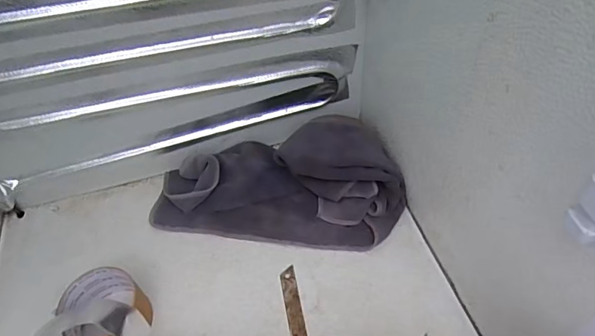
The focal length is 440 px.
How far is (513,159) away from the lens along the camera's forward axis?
1.112 feet

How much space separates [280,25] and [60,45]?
0.770ft

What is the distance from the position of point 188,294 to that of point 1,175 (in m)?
0.284

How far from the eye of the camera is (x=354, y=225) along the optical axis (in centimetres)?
55.4

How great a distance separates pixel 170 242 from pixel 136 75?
0.695ft

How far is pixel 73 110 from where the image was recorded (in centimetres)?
51.7

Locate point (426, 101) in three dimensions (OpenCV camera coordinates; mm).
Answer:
(132, -68, 449)

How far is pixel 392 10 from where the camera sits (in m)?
0.466

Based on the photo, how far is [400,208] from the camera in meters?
0.561

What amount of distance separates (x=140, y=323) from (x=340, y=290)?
0.220 metres

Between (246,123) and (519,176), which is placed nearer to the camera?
(519,176)

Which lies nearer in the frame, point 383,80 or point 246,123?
point 383,80

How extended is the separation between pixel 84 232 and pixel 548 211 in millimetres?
537

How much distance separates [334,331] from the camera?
1.588 feet

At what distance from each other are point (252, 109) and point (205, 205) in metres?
0.144

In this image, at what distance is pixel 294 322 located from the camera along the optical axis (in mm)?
489

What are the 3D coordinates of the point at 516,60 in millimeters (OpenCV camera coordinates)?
(151, -74, 305)

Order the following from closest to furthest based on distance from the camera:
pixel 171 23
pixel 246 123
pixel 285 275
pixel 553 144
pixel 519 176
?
pixel 553 144 < pixel 519 176 < pixel 171 23 < pixel 285 275 < pixel 246 123

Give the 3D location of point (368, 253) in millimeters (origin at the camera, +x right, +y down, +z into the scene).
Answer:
(87, 105, 539)

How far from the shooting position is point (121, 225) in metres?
0.589

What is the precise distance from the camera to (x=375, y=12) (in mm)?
505

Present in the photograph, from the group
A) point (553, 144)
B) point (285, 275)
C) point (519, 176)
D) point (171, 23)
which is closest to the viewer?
point (553, 144)

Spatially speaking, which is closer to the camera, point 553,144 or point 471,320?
point 553,144
